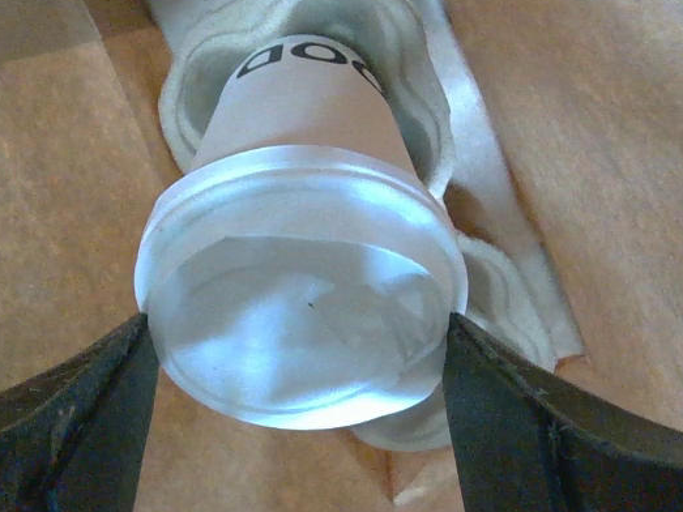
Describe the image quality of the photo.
Grainy and slightly soft
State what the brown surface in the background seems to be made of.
The brown surface seems to be made of cardboard.
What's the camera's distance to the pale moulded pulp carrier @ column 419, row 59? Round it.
24 cm
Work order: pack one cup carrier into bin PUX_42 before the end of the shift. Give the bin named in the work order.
The bin named in the work order is PUX_42.
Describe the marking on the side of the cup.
Large dark printed letters
